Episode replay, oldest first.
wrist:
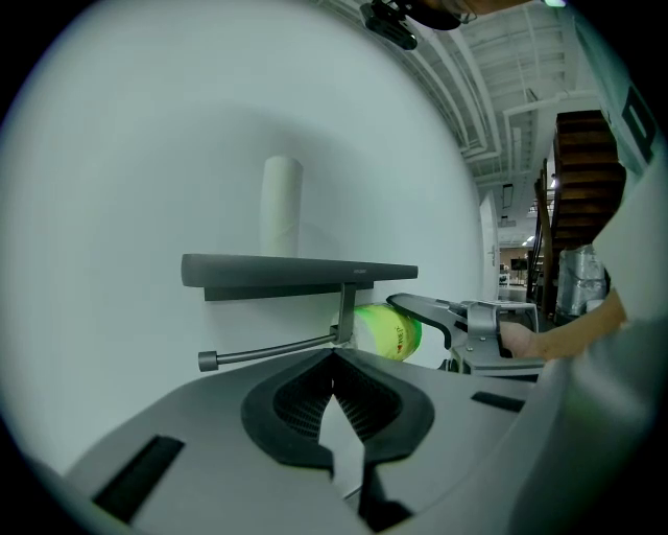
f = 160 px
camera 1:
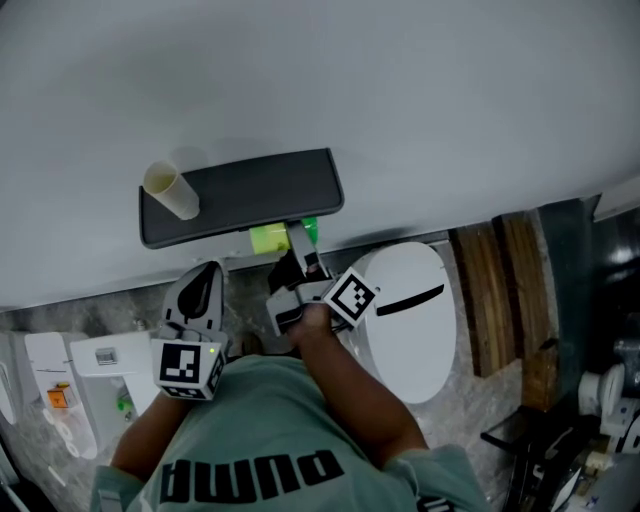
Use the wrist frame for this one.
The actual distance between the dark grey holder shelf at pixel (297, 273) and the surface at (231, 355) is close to 8.9 centimeters.
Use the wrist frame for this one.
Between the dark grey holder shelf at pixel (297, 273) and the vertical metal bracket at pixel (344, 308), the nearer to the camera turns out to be the dark grey holder shelf.
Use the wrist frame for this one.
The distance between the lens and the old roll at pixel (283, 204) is 13.2 centimeters.
